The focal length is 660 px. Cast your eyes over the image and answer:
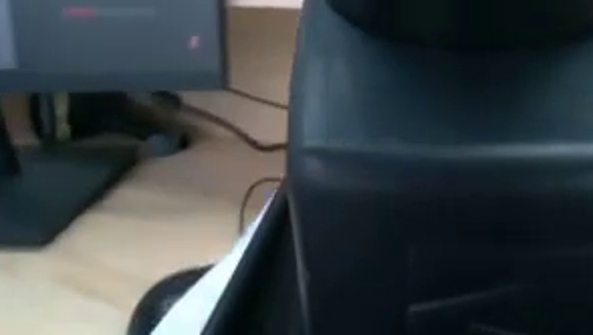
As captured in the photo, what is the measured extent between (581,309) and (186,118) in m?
0.657

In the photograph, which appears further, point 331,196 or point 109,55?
point 109,55

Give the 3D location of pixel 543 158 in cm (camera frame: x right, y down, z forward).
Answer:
(2.0, -0.1, 5.0)

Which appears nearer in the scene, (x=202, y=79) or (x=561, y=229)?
(x=561, y=229)

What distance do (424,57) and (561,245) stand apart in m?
0.021

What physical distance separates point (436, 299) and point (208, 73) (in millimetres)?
460

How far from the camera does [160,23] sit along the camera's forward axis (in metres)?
0.505

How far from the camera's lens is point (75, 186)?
58.9 cm

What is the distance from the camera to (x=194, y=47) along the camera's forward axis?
0.503 metres

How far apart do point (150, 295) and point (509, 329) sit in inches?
14.19

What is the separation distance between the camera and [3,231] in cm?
53.4

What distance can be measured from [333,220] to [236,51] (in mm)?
596

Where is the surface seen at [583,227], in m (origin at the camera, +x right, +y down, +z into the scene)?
(0.024, 0.005, 0.052)

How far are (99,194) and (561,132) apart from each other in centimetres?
56.7

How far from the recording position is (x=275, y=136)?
64.0 cm

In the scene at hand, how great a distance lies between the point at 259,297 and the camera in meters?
0.091

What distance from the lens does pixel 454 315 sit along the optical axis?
0.059 metres

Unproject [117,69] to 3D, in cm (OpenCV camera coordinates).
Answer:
(-13.0, -7.2, 51.7)

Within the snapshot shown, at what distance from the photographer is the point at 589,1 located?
5.7 cm

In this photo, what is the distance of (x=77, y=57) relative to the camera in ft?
1.719
